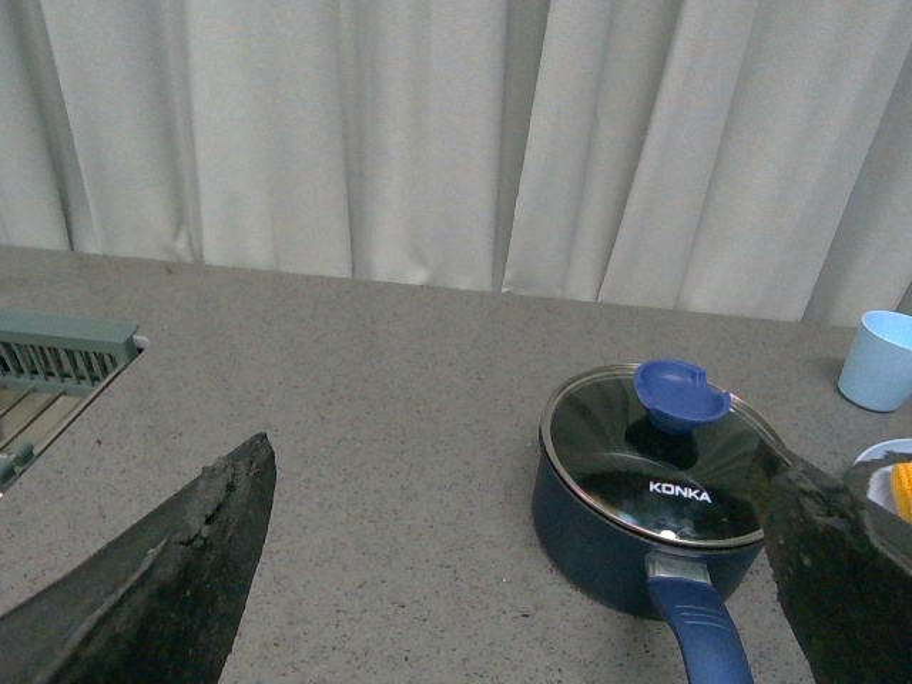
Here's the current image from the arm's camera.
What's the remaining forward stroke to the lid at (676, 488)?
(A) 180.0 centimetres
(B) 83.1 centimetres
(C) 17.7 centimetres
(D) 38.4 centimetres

(C)

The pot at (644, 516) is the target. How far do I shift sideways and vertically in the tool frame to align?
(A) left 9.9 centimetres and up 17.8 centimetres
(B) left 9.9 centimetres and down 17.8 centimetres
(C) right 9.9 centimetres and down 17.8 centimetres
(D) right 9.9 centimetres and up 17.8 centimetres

(C)

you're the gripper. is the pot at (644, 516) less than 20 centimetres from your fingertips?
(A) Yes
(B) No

(B)

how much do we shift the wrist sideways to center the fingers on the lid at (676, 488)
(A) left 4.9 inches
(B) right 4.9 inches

(B)

